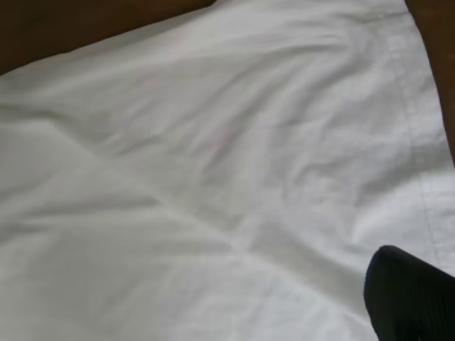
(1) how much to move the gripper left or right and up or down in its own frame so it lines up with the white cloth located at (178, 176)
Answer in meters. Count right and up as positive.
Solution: 0.003, -0.114
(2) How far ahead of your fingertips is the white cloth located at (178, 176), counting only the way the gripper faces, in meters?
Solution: 0.211
